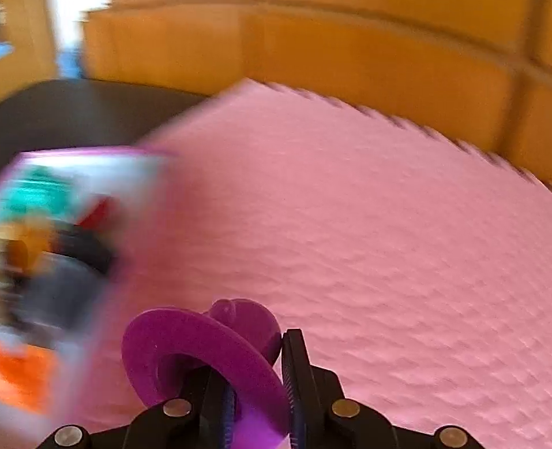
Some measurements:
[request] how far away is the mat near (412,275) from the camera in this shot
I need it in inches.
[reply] 10 in
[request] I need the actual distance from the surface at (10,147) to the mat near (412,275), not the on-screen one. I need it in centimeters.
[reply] 65 cm
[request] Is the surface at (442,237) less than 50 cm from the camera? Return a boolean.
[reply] true
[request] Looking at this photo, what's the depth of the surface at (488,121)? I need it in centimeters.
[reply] 38 cm
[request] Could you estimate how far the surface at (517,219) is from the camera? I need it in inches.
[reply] 12 in
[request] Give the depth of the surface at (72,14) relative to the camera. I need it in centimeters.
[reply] 139 cm
